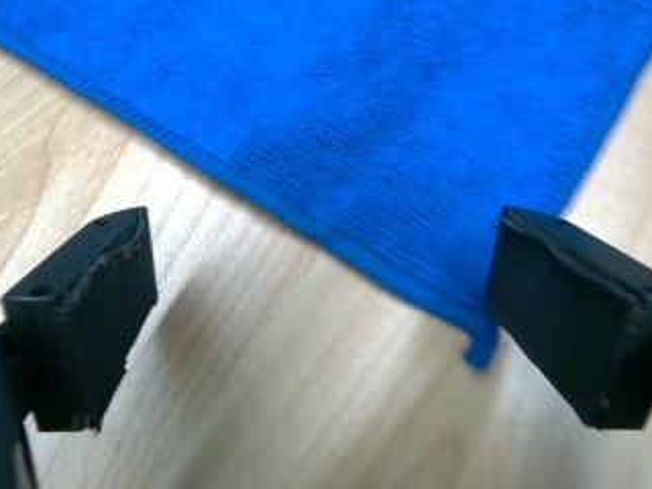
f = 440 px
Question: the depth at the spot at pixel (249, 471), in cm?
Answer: 9.2 cm

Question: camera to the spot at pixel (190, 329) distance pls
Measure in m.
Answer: 0.102 m

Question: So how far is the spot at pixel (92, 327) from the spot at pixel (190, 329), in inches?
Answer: 1.4 in

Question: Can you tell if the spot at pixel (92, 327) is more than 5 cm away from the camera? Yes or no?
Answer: yes

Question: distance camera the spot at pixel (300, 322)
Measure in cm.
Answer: 10.4 cm

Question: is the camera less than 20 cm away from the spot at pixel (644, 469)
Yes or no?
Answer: yes

